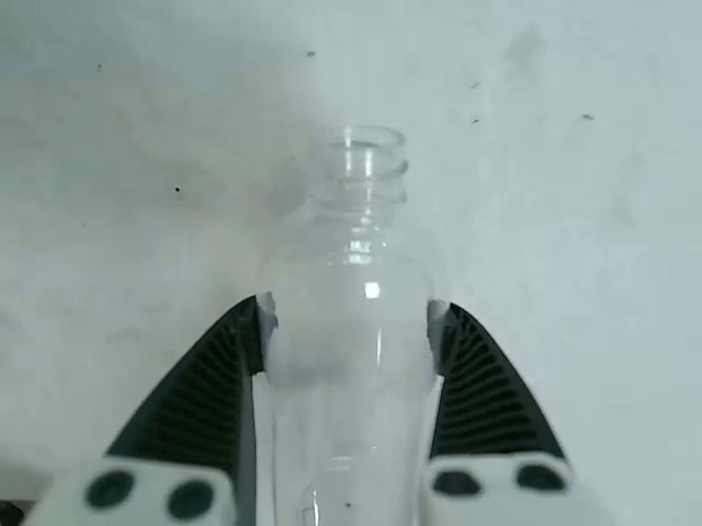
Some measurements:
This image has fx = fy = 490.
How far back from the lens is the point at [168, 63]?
Roughly 13.7 centimeters
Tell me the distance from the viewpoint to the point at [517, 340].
Roughly 16.9 centimeters
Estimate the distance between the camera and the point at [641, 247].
Roughly 15.6 centimeters
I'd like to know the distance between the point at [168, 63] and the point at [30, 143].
Roughly 4.9 centimeters
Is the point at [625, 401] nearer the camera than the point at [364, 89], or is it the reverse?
The point at [364, 89]
